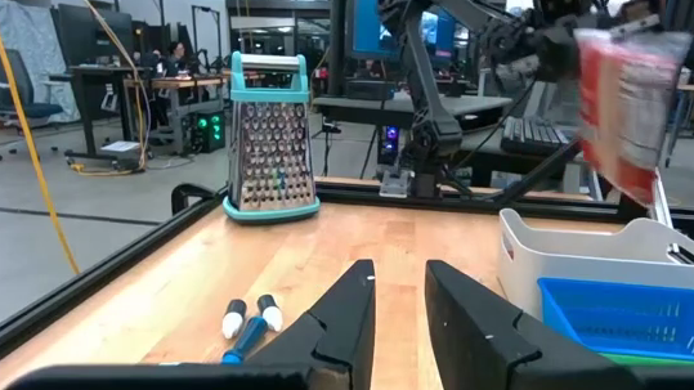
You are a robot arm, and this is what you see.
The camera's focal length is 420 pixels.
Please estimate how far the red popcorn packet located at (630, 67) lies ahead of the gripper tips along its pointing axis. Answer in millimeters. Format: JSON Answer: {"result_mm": 317}
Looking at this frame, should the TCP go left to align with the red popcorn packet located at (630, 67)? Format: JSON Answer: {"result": false}
